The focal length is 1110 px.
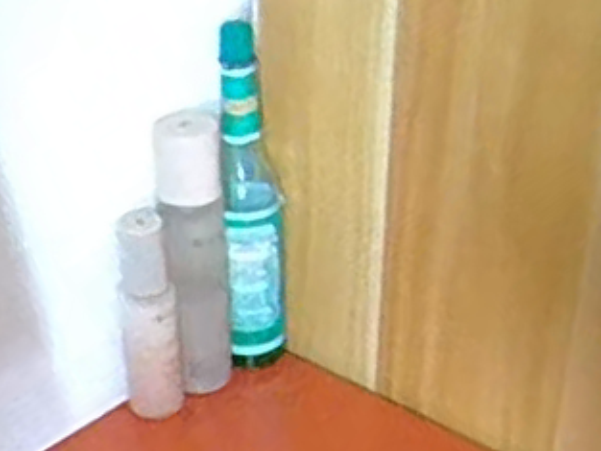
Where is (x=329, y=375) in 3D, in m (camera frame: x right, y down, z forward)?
(0.020, 0.103, 0.764)

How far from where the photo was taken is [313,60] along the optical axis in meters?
0.686

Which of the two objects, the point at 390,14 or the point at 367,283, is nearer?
the point at 390,14

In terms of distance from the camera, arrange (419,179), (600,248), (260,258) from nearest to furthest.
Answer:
(600,248) < (419,179) < (260,258)

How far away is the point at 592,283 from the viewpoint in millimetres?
611

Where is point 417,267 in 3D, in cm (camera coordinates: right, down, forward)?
(7.3, 2.6, 69.4)

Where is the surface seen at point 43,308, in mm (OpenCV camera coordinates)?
(-156, 51, 694)

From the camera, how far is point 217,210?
2.326 ft

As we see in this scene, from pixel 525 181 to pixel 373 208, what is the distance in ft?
0.372

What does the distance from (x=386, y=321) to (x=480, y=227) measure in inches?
4.23

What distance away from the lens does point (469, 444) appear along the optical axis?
710mm

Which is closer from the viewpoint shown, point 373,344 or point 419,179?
point 419,179

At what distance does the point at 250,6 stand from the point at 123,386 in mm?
253

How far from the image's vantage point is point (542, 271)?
24.92 inches

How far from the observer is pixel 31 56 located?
2.249ft

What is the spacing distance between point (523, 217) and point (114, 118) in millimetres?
257

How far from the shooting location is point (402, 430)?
732 mm

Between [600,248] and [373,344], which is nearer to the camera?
[600,248]

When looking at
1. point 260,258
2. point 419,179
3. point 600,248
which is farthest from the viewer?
point 260,258

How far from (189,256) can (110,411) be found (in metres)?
0.116

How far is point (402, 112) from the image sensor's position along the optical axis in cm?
65.7

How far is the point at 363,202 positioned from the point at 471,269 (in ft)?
0.271

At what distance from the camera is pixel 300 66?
69.4 cm
